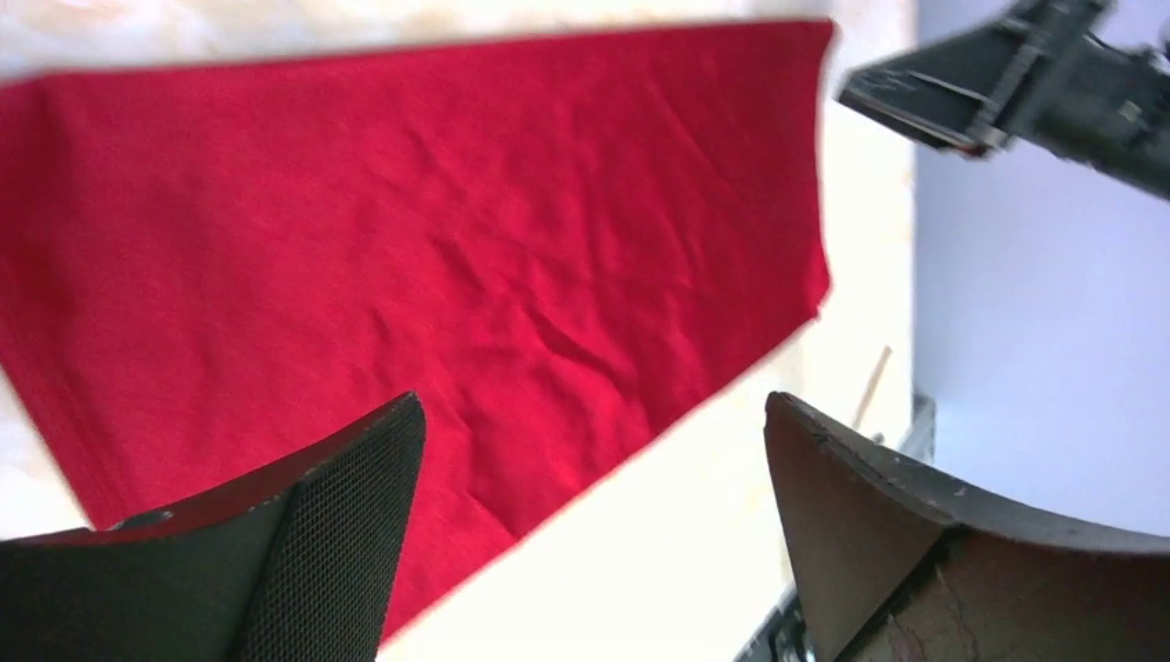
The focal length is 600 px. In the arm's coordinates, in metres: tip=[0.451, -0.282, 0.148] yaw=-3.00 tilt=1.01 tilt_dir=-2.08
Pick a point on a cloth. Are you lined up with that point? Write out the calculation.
Cloth: at (497, 226)
Going straight down, the gripper lands at: (378, 349)
Offset right in the picture ≈ 0.057 m
Offset up in the picture ≈ 0.050 m
Picture right, in the arm's axes = (cos(yaw), sin(yaw)) = (cos(-3.00), sin(-3.00)) = (-0.990, -0.141)
Picture up, in the arm's axes = (-sin(yaw), cos(yaw)) = (0.141, -0.990)
Move = offset right · picture right + offset up · picture up = 0.057 · (-0.990, -0.141) + 0.050 · (0.141, -0.990) = (-0.049, -0.058) m
Target = tip + move = (0.451, -0.282) + (-0.049, -0.058) = (0.402, -0.340) m
Distance to move = √((-0.049)² + (-0.058)²) = 0.076 m
Lined up (within 0.02 m)? 0.076 ≥ 0.02, so no
